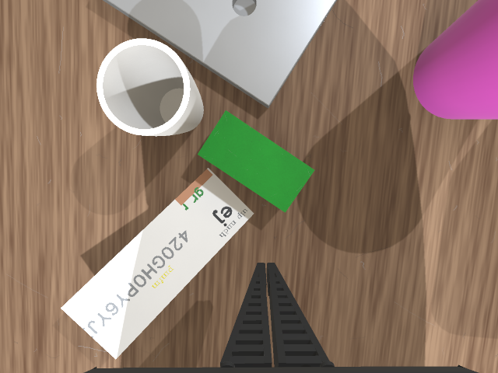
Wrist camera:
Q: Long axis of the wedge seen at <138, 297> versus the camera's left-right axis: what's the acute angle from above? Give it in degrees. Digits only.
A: 45
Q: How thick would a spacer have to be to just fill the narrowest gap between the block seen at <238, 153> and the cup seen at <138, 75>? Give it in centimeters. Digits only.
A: 1.2
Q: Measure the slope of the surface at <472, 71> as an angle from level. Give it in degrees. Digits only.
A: 83
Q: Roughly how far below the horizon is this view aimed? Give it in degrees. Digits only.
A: 84
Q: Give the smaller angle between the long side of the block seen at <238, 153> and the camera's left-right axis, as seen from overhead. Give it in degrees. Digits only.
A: 34
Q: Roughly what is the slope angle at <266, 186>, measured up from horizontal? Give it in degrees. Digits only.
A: 0
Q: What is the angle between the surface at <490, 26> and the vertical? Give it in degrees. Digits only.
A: 7
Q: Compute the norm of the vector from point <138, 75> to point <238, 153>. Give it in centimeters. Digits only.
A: 7.6
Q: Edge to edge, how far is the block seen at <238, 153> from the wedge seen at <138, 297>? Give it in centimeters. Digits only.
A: 0.7
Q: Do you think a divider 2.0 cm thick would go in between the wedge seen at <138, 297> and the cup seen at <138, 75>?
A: yes
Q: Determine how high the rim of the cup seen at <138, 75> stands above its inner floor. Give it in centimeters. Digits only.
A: 6.9
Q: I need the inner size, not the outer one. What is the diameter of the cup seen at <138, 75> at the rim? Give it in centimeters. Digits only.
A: 4.1
